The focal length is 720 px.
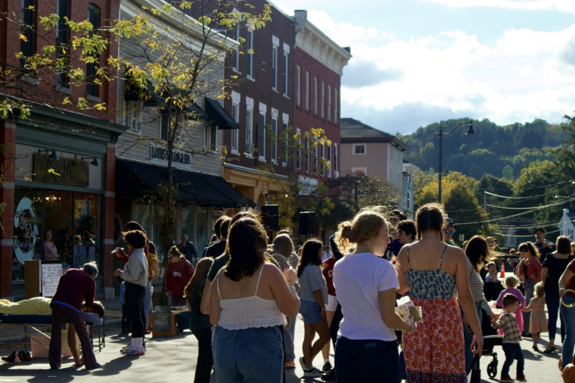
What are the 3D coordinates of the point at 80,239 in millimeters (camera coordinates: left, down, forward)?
(5806, 1348, 20214)

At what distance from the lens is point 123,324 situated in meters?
14.0

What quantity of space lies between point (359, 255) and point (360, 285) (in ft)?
0.69

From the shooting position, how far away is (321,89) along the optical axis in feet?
142

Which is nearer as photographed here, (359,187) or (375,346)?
(375,346)

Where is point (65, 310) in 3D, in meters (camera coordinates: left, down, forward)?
(3.03, 1.62, 9.88)

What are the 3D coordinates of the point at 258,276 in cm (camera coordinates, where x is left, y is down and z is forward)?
(19, 55, 468)

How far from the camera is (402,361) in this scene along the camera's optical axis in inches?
294

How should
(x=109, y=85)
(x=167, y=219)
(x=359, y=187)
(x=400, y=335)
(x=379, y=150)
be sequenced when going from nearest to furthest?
1. (x=400, y=335)
2. (x=167, y=219)
3. (x=109, y=85)
4. (x=359, y=187)
5. (x=379, y=150)

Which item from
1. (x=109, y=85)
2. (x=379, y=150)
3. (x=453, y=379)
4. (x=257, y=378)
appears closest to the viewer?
(x=257, y=378)

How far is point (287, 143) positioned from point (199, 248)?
9.86 m

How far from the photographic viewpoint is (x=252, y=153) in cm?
3265

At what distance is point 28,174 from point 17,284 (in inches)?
105

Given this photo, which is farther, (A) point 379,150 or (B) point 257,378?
(A) point 379,150

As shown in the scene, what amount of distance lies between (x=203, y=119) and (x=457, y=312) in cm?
2048

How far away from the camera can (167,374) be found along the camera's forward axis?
9.63m

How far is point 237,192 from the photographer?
95.3 feet

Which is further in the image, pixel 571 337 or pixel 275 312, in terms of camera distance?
pixel 571 337

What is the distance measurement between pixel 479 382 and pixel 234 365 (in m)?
4.16

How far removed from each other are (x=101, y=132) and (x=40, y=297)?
10925mm

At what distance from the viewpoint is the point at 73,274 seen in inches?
392

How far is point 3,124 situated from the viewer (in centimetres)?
1684

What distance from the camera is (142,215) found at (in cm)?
2385
